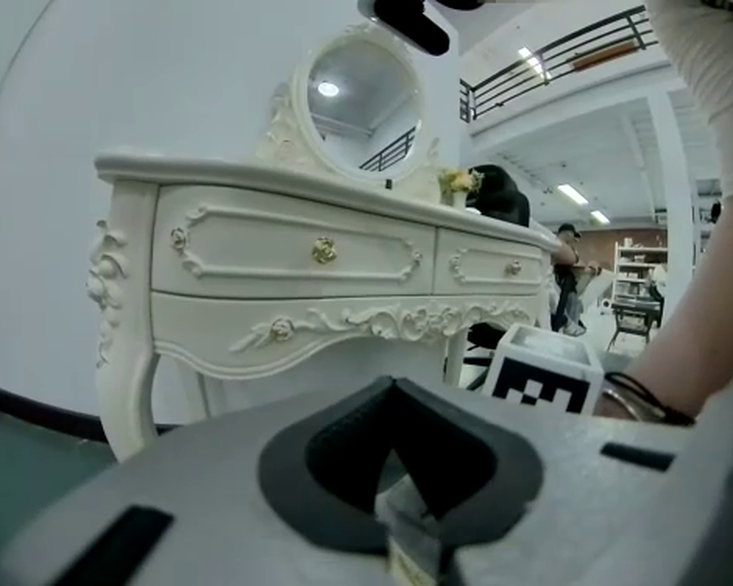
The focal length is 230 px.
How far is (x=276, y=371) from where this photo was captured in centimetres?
28.3

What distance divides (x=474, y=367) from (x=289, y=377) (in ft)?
3.638

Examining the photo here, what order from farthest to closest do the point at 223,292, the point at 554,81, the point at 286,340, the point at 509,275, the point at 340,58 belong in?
the point at 554,81 > the point at 340,58 > the point at 509,275 > the point at 286,340 > the point at 223,292

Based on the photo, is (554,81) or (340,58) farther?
(554,81)

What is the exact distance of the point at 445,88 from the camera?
78.5 cm

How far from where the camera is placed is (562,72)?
5.134 ft

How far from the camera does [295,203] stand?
0.257 meters

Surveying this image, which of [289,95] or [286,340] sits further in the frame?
[289,95]

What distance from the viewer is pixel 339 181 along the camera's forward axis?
10.36 inches

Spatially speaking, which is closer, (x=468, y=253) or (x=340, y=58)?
(x=468, y=253)

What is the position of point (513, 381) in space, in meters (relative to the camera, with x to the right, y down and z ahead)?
(0.082, 0.053, 0.116)

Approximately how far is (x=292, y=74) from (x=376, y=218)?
659mm

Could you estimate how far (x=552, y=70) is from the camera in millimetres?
1643

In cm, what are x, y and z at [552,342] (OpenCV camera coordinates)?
(12.1, 3.6, 12.8)

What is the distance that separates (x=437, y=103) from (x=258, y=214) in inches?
38.65

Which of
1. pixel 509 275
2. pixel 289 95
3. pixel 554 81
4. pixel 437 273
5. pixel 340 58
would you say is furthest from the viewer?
pixel 554 81

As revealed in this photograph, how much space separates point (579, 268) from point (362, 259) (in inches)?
44.29

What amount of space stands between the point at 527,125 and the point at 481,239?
3023 millimetres

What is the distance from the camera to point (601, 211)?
3879 mm

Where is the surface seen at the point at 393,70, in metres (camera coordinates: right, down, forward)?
(0.084, -0.886, 0.695)

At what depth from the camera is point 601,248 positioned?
14.188ft

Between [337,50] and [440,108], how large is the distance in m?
0.483

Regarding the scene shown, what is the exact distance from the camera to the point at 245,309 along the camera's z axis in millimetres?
254
